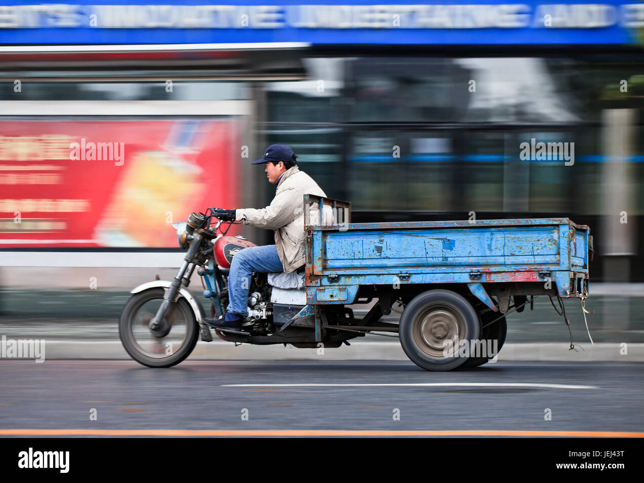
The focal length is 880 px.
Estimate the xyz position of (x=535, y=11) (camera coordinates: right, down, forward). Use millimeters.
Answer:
(2692, -2906, 11174)

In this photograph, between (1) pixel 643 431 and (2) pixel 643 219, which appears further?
(2) pixel 643 219

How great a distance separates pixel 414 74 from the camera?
11001mm

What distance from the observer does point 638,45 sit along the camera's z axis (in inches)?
431

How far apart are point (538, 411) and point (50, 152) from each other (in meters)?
7.76

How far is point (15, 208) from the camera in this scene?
1129cm

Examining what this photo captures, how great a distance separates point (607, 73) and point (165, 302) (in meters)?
6.32

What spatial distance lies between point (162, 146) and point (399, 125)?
10.1ft

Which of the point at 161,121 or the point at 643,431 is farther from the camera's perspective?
the point at 161,121

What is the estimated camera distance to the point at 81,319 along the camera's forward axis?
10919mm

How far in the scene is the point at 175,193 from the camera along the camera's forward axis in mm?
11514

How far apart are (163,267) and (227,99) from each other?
2294mm

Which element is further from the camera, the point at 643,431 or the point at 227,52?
the point at 227,52

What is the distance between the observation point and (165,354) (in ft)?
26.7

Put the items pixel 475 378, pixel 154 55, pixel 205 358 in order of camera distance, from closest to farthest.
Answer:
1. pixel 475 378
2. pixel 205 358
3. pixel 154 55

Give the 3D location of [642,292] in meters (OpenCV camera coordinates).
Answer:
(3.93, 0.62, 10.84)

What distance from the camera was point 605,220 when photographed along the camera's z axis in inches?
430

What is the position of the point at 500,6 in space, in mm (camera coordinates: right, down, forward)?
(2266, -2980, 11213)

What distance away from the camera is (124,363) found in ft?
29.2

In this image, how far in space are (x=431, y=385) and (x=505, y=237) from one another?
1493 millimetres

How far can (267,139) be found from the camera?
1098 centimetres

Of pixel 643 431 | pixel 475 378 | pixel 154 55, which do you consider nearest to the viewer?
pixel 643 431

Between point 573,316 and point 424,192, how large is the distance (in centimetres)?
234
